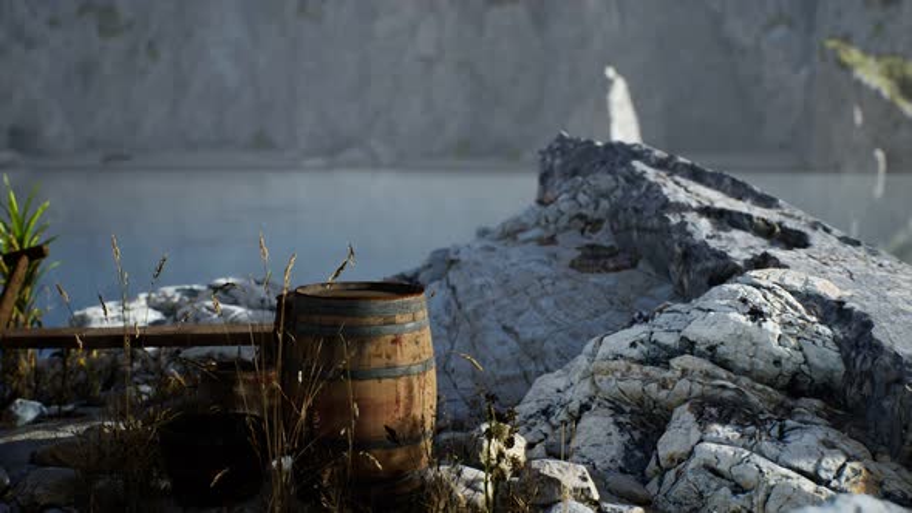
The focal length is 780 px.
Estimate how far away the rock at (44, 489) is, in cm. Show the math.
Endpoints: (13, 489), (76, 489)
Actual size ≈ 35.6 cm
Size in the image = 76 - 13 = 63 px
Depth = focal length × actual size / size in the image = 780 × 35.6 / 63 = 440.8 cm
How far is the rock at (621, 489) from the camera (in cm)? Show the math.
Endpoints: (598, 479), (651, 496)
Actual size ≈ 33.4 cm
Size in the image = √((651 - 598)² + (496 - 479)²) = 56 px
Depth = focal length × actual size / size in the image = 780 × 33.4 / 56 = 465.2 cm
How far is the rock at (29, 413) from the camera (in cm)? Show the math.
Endpoints: (7, 411), (47, 411)
Actual size ≈ 31.7 cm
Size in the image = 47 - 7 = 40 px
Depth = focal length × actual size / size in the image = 780 × 31.7 / 40 = 618.1 cm
